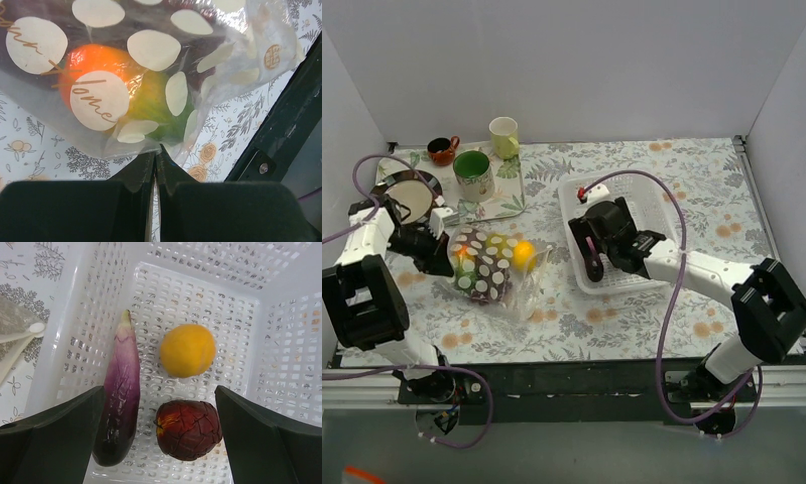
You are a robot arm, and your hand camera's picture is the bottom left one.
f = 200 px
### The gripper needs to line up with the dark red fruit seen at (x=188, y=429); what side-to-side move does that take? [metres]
Right 0.028 m.

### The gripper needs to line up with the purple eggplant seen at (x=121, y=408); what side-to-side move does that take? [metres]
Left 0.037 m.

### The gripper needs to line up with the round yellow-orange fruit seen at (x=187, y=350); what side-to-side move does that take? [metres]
Right 0.029 m.

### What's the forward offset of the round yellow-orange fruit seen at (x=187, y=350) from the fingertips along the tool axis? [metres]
About 0.061 m.

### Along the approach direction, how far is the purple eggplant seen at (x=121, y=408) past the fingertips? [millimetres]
About 9 mm.

